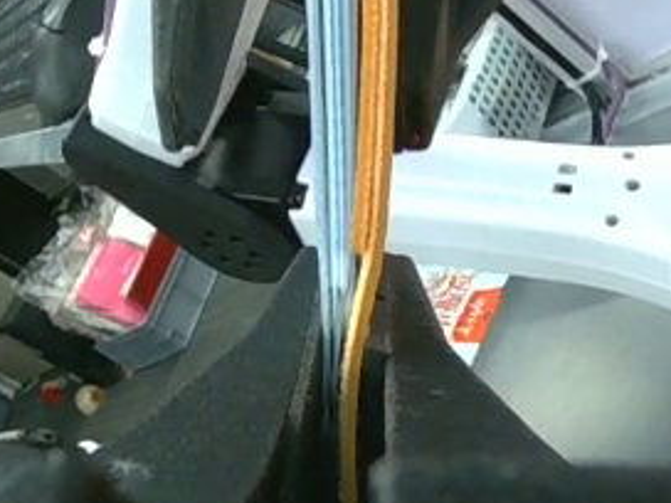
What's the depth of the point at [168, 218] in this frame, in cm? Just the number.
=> 51.3
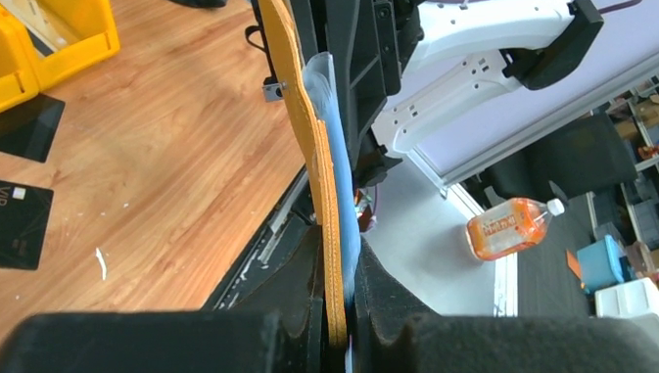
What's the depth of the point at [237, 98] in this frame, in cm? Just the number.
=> 66.4
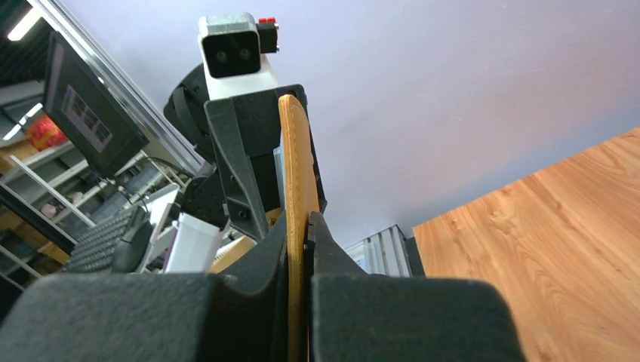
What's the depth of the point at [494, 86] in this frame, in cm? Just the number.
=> 61.0
